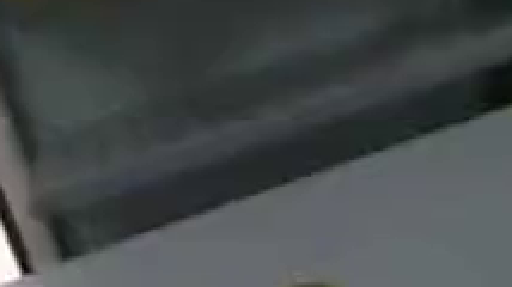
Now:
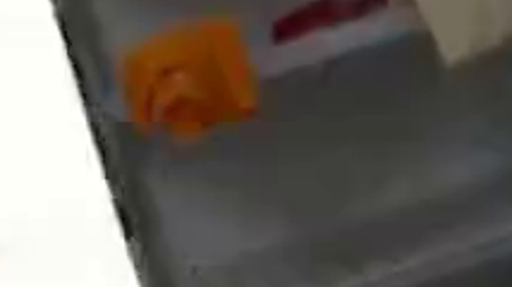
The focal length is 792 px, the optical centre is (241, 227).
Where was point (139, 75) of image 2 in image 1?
out of view
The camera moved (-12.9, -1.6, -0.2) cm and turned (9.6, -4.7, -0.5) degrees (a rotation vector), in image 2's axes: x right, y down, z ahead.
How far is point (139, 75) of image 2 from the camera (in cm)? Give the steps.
Same point in image 1: out of view, so can't triangulate
Depth ~ 110.9 cm
